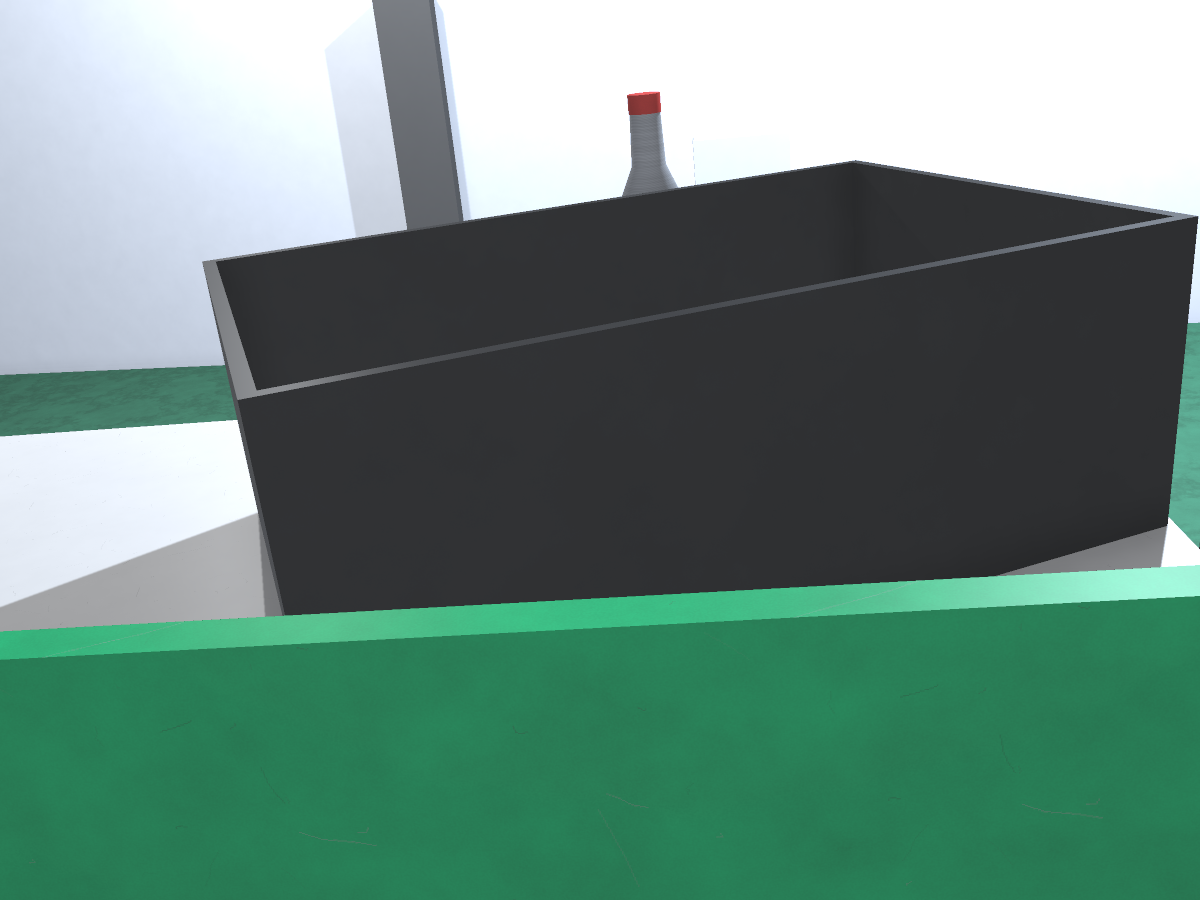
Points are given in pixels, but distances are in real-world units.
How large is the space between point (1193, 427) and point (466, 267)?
2074mm

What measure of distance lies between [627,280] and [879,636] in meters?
0.69

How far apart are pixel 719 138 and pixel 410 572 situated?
250.7 cm

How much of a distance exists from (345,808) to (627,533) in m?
0.28

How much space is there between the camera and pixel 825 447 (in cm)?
68.5

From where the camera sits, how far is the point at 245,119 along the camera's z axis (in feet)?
11.07

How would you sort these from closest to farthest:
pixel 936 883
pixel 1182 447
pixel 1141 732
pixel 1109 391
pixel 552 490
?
pixel 1141 732 < pixel 936 883 < pixel 552 490 < pixel 1109 391 < pixel 1182 447

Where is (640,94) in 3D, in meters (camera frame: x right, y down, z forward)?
(0.036, -0.320, 1.028)

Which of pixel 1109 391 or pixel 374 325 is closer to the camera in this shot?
pixel 1109 391

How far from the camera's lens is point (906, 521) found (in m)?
0.72

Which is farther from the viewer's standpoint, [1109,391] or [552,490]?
[1109,391]

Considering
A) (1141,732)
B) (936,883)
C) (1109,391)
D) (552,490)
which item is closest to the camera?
(1141,732)

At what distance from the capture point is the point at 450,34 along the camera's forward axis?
3190 millimetres

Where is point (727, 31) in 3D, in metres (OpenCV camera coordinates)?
(0.344, -1.128, 3.074)

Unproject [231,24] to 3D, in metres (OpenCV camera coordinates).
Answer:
(-1.058, -1.222, 3.274)

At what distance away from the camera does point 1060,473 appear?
0.76 m

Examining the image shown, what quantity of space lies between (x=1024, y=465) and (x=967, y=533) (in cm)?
5.8

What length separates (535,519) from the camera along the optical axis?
631 millimetres

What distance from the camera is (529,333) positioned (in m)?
1.01

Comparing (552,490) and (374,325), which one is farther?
(374,325)

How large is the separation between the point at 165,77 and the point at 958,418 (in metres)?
3.23

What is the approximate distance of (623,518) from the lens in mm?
651

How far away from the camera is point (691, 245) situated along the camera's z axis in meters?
1.04
